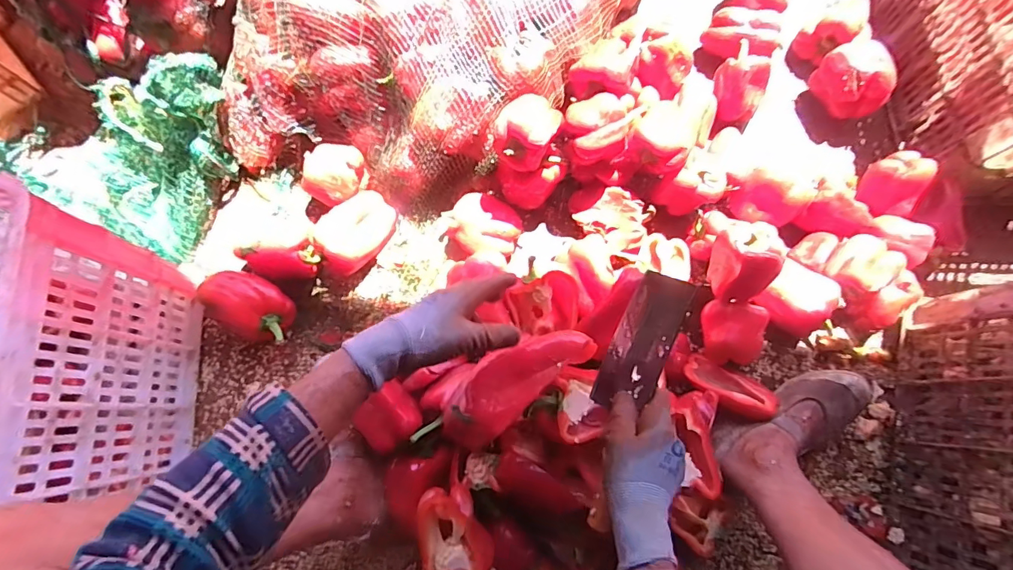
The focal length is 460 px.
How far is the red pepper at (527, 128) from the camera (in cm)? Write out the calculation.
Opposite edges: (543, 96), (507, 165)
True size ≈ 10.5 cm
Size in pixels = √((543 − 507)² + (165 − 96)²) = 78 px
Depth = focal length × true size ÷ size in pixels = 460 × 10.5 ÷ 78 = 61.9 cm
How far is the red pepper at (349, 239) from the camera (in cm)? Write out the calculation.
Opposite edges: (322, 269), (396, 211)
True size ≈ 13.9 cm
Size in pixels = √((396 − 322)² + (269 − 211)²) = 94 px
Depth = focal length × true size ÷ size in pixels = 460 × 13.9 ÷ 94 = 68.0 cm
